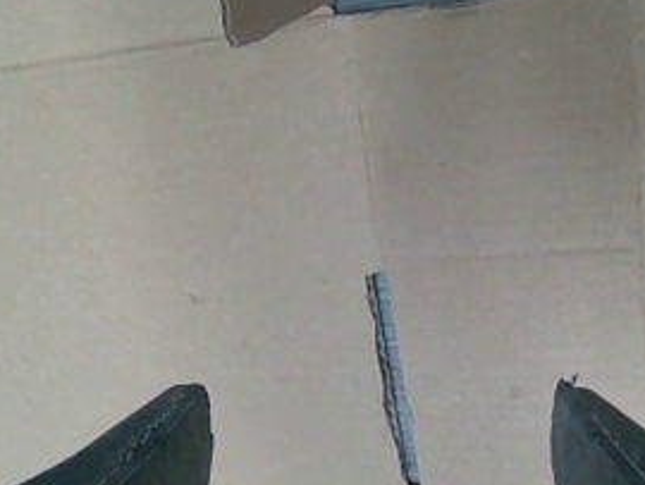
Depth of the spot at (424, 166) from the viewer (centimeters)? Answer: 21.6 cm
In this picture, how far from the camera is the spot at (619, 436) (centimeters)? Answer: 11.4 cm
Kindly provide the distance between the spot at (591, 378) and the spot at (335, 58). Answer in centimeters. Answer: 9.5 cm
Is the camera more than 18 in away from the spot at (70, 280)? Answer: no
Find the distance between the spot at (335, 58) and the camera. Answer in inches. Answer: 8.5 in
